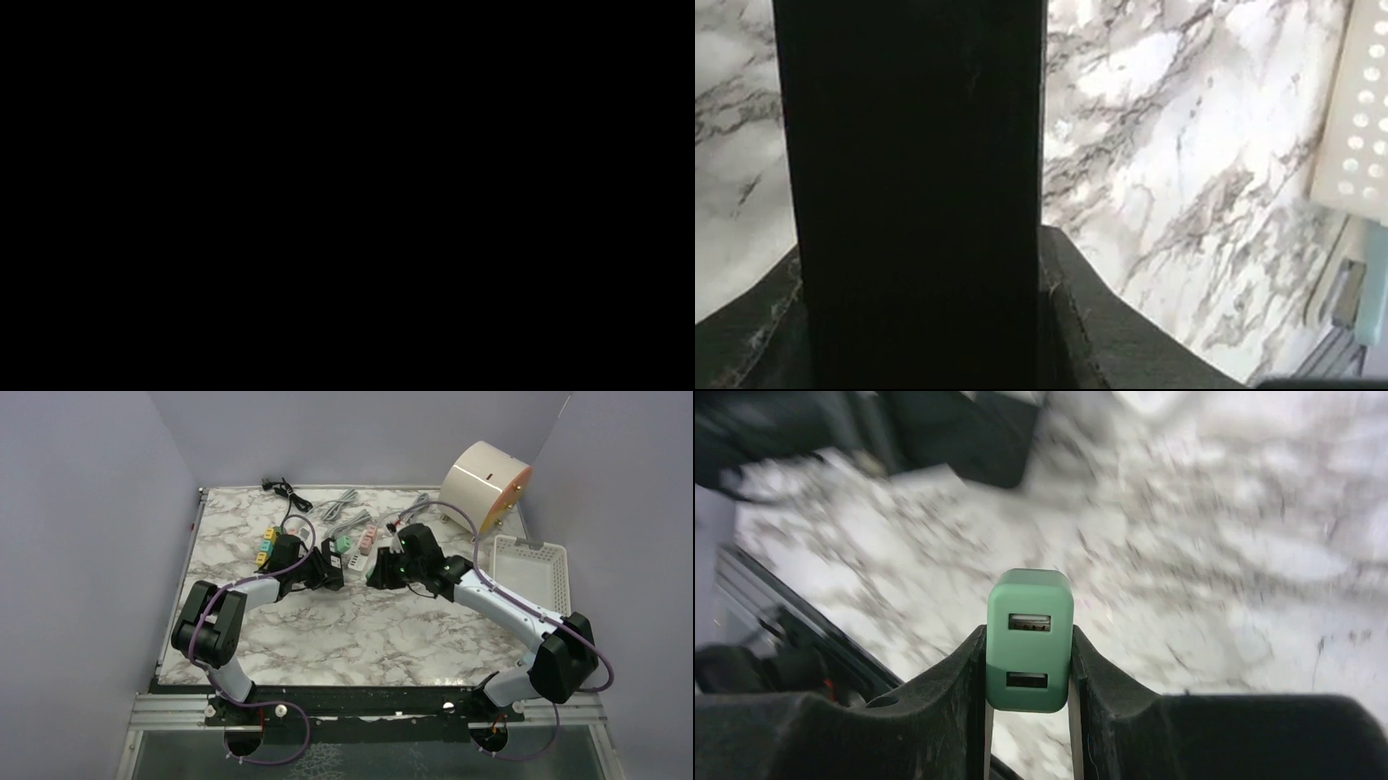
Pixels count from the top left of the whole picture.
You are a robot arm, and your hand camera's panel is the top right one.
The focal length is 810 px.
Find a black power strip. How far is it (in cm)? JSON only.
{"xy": [910, 21], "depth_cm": 9.1}
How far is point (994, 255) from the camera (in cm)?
10.2
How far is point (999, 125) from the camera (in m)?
0.096
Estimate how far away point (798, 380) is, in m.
0.093
